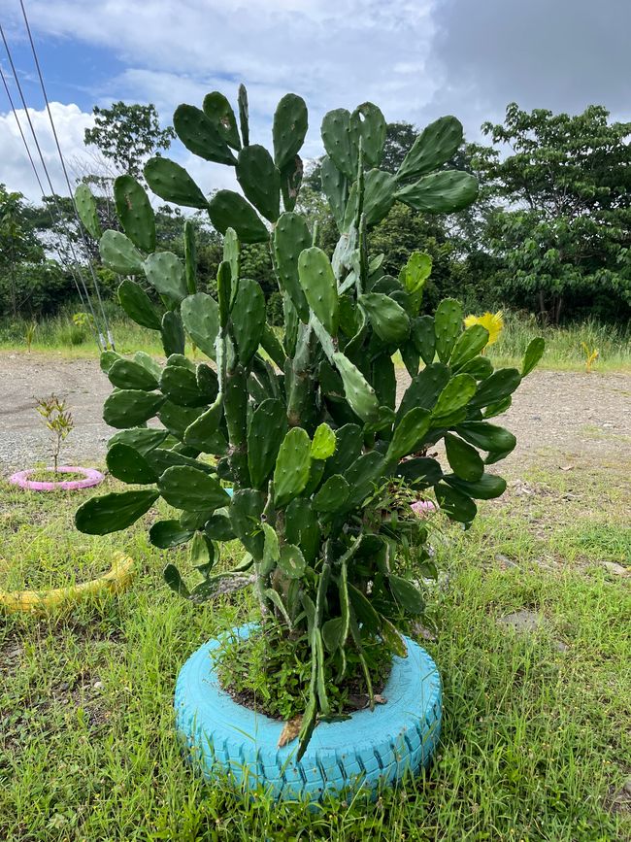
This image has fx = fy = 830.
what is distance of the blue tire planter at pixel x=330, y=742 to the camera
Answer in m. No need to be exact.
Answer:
Maybe 2.24 m.
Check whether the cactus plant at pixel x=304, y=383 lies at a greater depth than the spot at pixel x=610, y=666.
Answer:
no
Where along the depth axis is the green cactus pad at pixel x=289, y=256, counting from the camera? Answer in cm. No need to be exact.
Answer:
The camera is 224 cm from the green cactus pad at pixel x=289, y=256.
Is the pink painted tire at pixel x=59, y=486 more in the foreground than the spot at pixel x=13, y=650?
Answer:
no
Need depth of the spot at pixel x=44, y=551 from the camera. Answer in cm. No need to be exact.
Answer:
Estimated at 383 cm.
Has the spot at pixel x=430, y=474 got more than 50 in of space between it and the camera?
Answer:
yes
